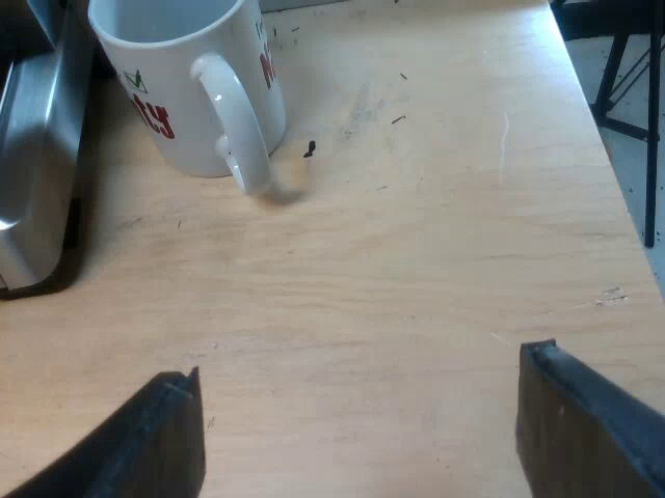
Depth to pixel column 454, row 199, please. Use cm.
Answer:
It's roughly 34.4 centimetres from the lens.
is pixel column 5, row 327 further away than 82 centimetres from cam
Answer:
no
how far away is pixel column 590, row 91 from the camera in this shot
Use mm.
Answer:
I'd say 1424 millimetres.
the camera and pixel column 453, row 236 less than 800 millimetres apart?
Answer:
yes
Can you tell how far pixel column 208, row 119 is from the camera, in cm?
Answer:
It's roughly 33.1 centimetres from the lens.
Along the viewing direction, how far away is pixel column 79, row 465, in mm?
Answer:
The camera is 79 millimetres from pixel column 79, row 465.
